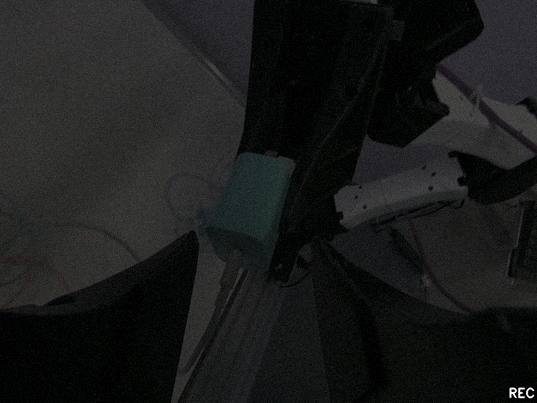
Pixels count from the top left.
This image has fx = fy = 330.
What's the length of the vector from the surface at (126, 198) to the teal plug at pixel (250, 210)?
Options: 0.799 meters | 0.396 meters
0.396 meters
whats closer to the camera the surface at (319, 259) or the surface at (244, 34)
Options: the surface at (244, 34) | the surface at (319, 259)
the surface at (319, 259)
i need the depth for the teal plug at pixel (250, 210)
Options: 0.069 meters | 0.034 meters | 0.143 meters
0.143 meters
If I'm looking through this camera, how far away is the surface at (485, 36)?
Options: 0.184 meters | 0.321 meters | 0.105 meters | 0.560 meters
0.560 meters
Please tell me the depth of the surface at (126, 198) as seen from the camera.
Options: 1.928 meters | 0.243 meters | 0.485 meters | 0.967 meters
0.485 meters
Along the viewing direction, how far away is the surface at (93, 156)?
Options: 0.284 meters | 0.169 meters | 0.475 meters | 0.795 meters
0.475 meters
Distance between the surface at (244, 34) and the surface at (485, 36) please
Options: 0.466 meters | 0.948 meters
0.466 meters
